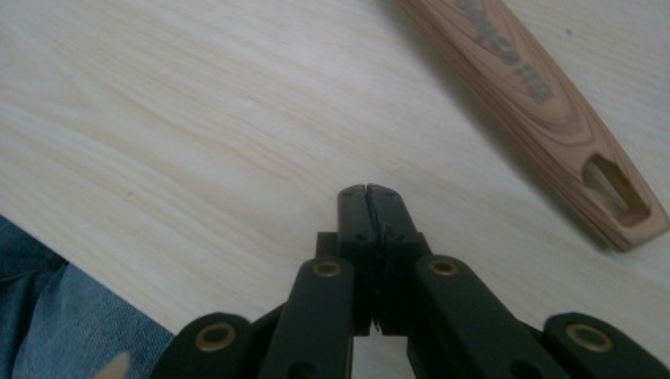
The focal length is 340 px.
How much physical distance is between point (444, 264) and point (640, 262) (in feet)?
0.263

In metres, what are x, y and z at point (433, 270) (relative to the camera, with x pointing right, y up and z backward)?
(0.020, -0.017, -0.070)

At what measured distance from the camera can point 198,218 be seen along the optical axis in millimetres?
146

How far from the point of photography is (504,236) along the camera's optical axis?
0.381 feet

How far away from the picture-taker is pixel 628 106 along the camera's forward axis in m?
0.118

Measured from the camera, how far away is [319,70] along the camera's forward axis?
0.130 meters

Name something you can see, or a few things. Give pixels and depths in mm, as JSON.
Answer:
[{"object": "wooden handle", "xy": [545, 95], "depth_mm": 111}]

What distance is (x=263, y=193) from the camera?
13.8 centimetres

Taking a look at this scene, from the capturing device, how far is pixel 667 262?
10.5 centimetres

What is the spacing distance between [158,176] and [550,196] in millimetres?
154

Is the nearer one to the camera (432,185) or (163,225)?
(432,185)

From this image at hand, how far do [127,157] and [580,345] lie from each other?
171mm

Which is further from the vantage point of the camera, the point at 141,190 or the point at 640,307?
the point at 141,190

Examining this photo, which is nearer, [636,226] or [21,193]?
[636,226]

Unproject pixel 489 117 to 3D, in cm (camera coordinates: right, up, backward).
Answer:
(5.2, 2.4, -11.6)

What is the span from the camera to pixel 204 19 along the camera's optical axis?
0.141 meters

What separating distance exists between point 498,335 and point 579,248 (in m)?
0.080

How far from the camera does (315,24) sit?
0.130m
